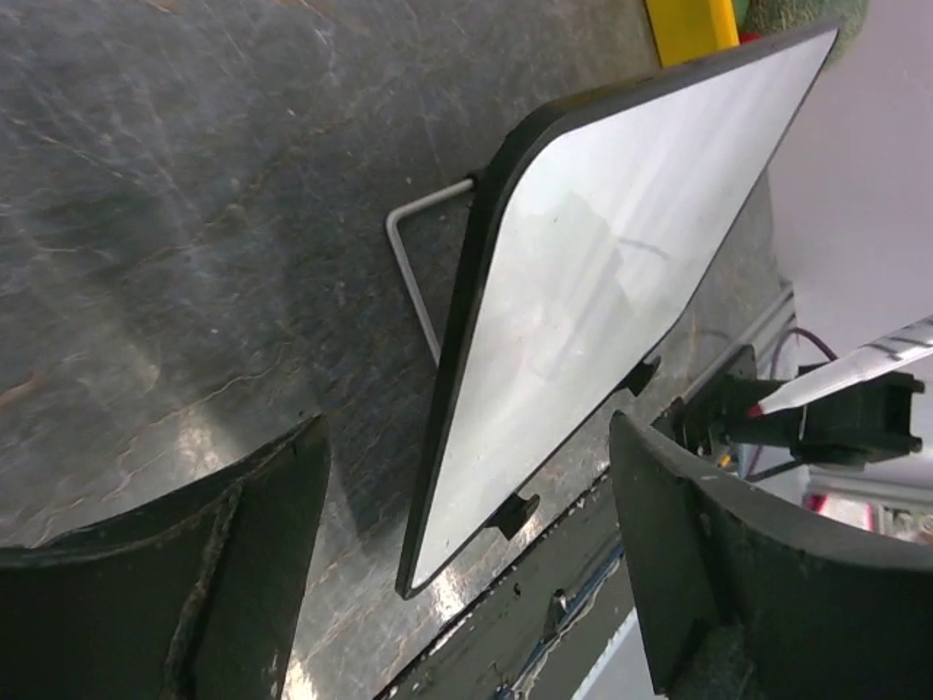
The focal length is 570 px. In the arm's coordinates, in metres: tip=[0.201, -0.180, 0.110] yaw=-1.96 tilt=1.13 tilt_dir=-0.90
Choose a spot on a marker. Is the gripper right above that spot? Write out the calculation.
Marker: at (898, 349)
Going straight down, the gripper lands at: (442, 424)
Offset right in the image: about 0.099 m
Offset up in the image: about 0.019 m
Image right, in the arm's axes = (cos(yaw), sin(yaw)) = (cos(-1.96), sin(-1.96)) = (-0.379, -0.925)
Image up, in the arm's axes = (-sin(yaw), cos(yaw)) = (0.925, -0.379)
Move = offset right * image right + offset up * image up = 0.099 * (-0.379, -0.925) + 0.019 * (0.925, -0.379) = (-0.020, -0.099) m
Goal = tip + move = (0.201, -0.180) + (-0.020, -0.099) = (0.181, -0.279) m
Length of the move = sqrt((-0.020)^2 + (-0.099)^2) = 0.101 m
Lined up (within 0.02 m)? 0.101 >= 0.02, so no
